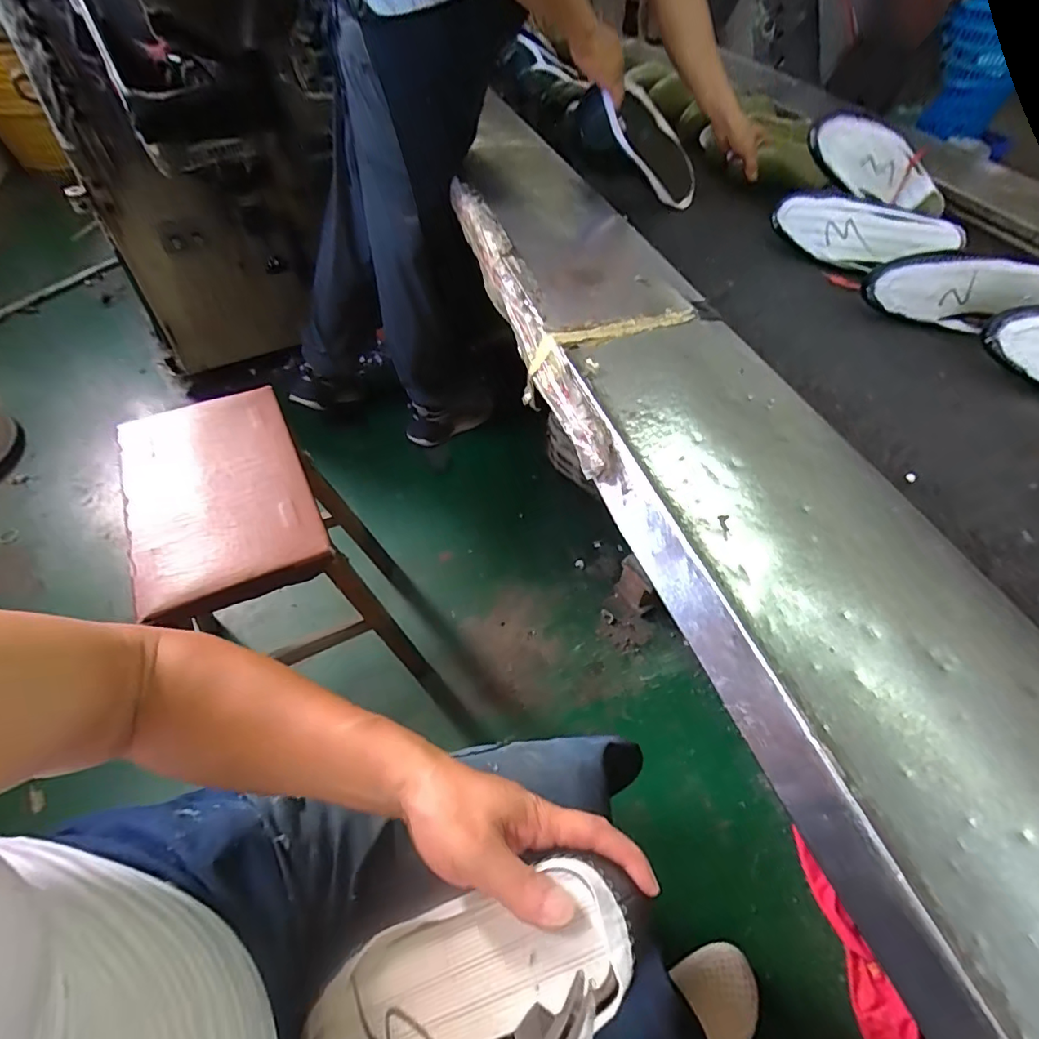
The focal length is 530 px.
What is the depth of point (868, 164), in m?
0.880
